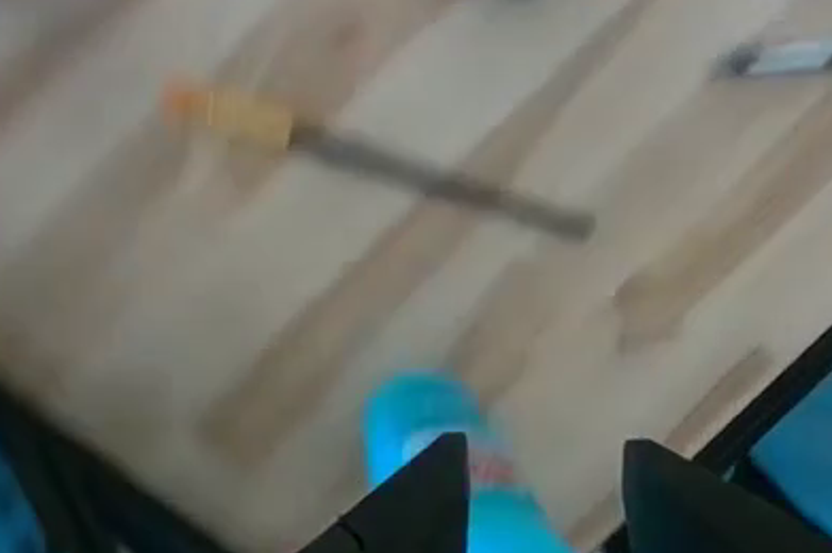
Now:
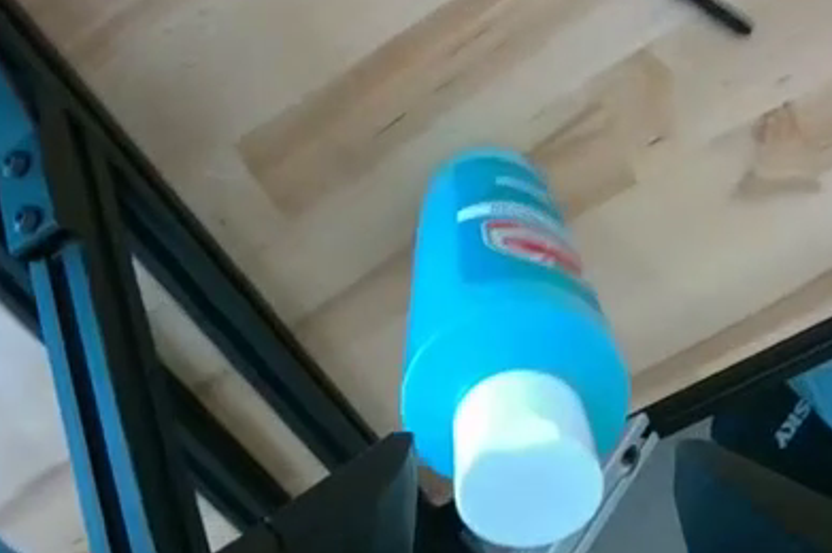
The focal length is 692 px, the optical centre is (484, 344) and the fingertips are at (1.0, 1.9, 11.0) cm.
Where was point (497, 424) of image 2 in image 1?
out of view
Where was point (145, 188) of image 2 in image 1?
[114, 483]
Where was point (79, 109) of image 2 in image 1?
[47, 438]
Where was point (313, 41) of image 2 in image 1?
[241, 318]
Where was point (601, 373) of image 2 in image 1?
out of view
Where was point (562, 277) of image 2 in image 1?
[504, 491]
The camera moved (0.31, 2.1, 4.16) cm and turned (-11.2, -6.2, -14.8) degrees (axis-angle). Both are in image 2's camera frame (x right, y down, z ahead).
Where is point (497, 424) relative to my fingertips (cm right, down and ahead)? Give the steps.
In image 1: out of view, so can't triangulate
Estimated depth ~ 12.2 cm
Right of the camera = (x - centre x) * depth / focal length = (497 - 484) * 12.2 / 692 = 0.2 cm
Down from the camera = (y - centre y) * depth / focal length = (424 - 344) * 12.2 / 692 = 1.4 cm
Offset = (right, down, depth) - fingertips = (0.2, 1.4, 12.2) - (1.0, 1.9, 11.0) = (-0.8, -0.5, 1.2) cm
Between the fingers? maybe
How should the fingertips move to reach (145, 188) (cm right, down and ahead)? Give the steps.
In image 1: (114, 483)
Lens distortion: small
Without the rotation = (114, 483) rotated by (11.2, 6.2, 14.8) degrees = (202, 260)
Shift in y = 260 - 188 = 72 px
Pixels from centre = 260 - 344 = -84 px
Depth = (focal length * move down - pixels from centre * move ahead) / shift = (692 * 2.1 - (-84) * 4.16) / 72 = (1453.2 - (-349.44)) / 72 = 1802.64 / 72 = 25.0 cm
Right of the camera ~ -12.4 cm
Down from the camera ~ -5.7 cm
Offset = (right, down, depth) - fingertips = (-12.4, -5.7, 25.0) - (1.0, 1.9, 11.0) = (-13.4, -7.6, 14.0) cm
Between the fingers? no
